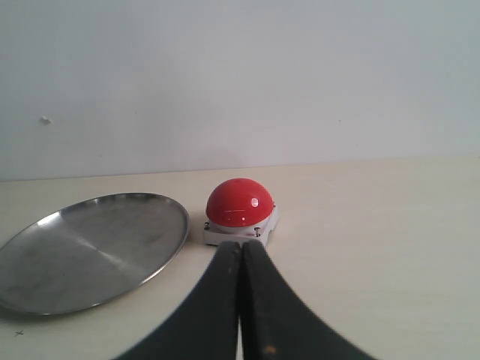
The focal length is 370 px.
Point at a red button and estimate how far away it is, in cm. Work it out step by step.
Position in the image: (238, 202)
Edge pixels: (207, 202), (273, 202)
Apparent span = 273 - 207 = 66 px
Real span ≈ 8.7 cm
Distance from the camera = focal length × real span / apparent span = 370 × 8.7 / 66 = 48.8 cm
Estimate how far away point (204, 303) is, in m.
0.08
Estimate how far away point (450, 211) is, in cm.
50.9
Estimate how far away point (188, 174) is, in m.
0.72
